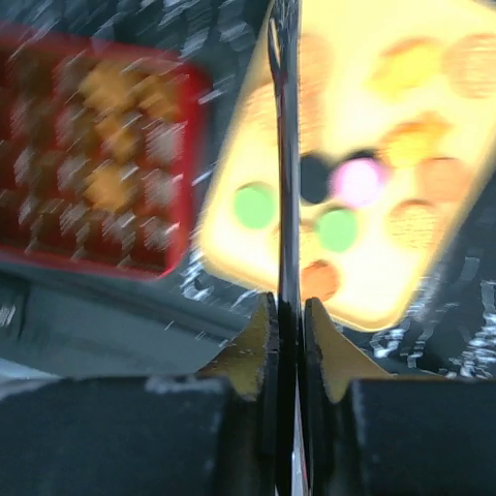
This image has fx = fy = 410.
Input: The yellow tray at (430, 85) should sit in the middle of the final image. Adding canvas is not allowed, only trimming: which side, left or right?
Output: left
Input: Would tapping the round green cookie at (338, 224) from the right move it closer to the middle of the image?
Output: yes
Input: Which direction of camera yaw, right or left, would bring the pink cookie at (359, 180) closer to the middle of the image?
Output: right
